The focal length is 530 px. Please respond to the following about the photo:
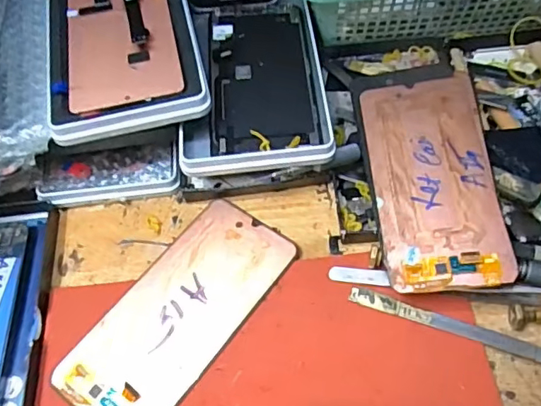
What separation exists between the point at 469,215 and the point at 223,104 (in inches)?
6.88

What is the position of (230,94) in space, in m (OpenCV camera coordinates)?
(-0.027, -0.075, 0.366)

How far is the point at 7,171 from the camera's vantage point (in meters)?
0.331

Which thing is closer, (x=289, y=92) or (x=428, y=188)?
(x=428, y=188)

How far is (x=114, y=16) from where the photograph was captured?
1.204 ft

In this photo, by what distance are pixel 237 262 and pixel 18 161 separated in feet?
0.492

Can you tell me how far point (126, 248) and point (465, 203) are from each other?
21.6cm

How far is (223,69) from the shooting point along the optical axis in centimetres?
37.5

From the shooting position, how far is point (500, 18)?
1.307 ft

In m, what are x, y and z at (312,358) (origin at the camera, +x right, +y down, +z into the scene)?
(0.024, 0.088, 0.297)

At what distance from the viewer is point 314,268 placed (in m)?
0.324

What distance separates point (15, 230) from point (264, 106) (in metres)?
0.187

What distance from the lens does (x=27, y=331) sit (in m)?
0.317

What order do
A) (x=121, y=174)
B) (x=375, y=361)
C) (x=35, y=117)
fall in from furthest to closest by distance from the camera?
(x=121, y=174)
(x=35, y=117)
(x=375, y=361)

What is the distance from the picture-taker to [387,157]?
338 millimetres

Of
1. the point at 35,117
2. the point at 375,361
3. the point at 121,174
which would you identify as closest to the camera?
the point at 375,361

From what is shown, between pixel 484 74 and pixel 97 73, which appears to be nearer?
pixel 97 73

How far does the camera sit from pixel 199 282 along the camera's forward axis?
325 millimetres

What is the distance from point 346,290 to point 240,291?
0.063 m

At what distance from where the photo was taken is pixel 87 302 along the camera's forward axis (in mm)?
324

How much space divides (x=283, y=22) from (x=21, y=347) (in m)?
0.290

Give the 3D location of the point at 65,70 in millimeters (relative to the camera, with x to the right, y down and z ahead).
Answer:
(-132, -85, 339)

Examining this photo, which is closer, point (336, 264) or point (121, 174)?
point (336, 264)
